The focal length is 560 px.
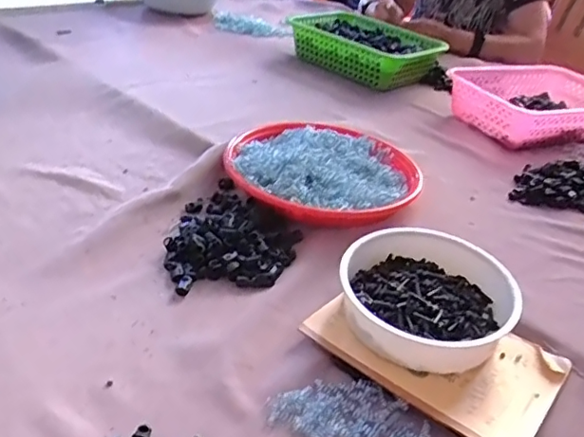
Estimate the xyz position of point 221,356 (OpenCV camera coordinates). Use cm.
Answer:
(-6.1, 12.1, 48.9)

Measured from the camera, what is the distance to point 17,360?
45.2cm

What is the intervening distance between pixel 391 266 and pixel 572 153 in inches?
22.91

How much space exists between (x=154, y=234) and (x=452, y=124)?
572mm

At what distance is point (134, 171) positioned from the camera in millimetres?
746

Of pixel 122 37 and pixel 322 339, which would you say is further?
pixel 122 37

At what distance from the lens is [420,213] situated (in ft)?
2.376

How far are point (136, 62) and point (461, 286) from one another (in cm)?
78.8

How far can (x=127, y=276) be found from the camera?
56.2 centimetres

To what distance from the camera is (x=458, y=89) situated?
3.190 ft

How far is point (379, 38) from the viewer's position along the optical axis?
3.816 feet

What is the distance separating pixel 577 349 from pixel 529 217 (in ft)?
0.785

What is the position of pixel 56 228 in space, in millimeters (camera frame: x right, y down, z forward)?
(-259, 12, 617)

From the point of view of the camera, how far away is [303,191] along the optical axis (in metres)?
0.664

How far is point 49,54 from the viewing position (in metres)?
1.068

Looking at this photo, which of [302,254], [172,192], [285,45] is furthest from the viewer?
[285,45]

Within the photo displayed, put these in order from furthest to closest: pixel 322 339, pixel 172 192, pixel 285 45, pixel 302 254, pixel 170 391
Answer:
pixel 285 45, pixel 172 192, pixel 302 254, pixel 322 339, pixel 170 391

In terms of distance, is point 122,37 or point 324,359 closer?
point 324,359

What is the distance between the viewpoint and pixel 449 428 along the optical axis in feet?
1.447

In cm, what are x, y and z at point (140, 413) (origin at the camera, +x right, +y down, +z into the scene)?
(-11.7, 15.1, 43.2)

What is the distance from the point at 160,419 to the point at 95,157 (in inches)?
17.46

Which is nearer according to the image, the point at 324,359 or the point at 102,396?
the point at 102,396

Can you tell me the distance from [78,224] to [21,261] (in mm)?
81
